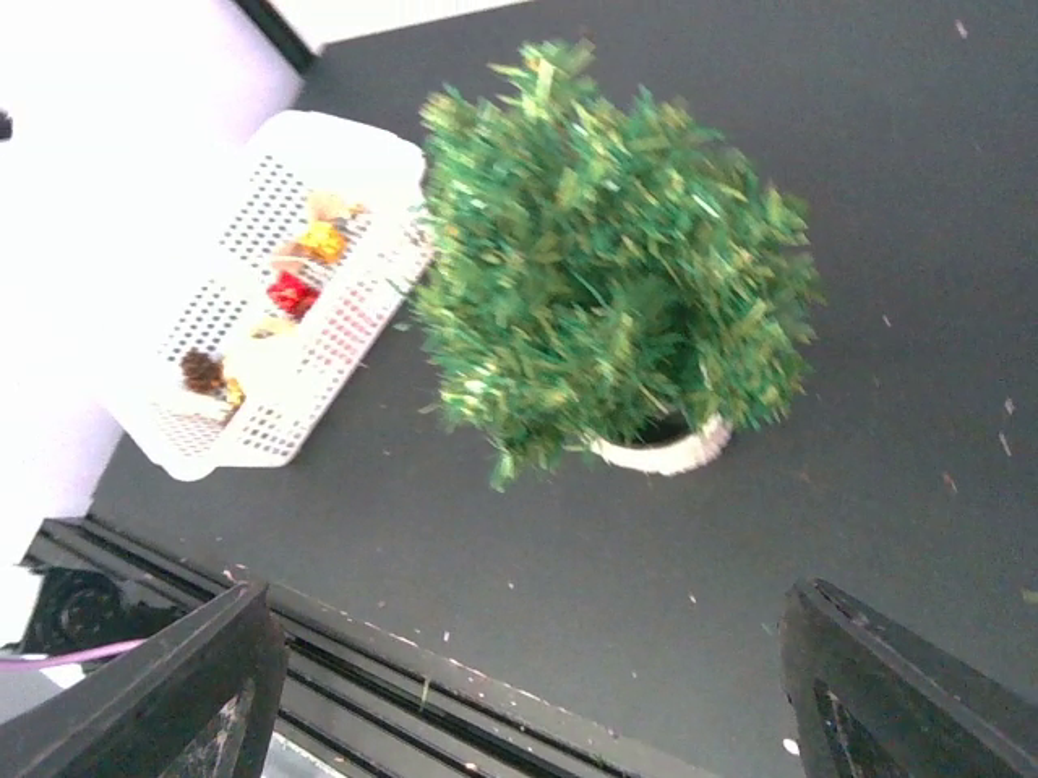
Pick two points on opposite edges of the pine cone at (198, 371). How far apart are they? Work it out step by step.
Actual size ~ 4.9 cm
Endpoints: (180, 362), (222, 383)
Size in pixels = sqrt((222 - 180)**2 + (383 - 362)**2) = 47 px
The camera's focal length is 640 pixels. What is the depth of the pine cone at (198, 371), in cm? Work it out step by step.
Distance = focal length * actual size / size in pixels = 640 * 4.9 / 47 = 66.7 cm
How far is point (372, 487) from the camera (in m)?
0.560
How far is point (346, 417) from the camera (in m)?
0.607
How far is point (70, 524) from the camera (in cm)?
75.1
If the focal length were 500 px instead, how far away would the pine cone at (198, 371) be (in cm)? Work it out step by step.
Distance = focal length * actual size / size in pixels = 500 * 4.9 / 47 = 52.1 cm
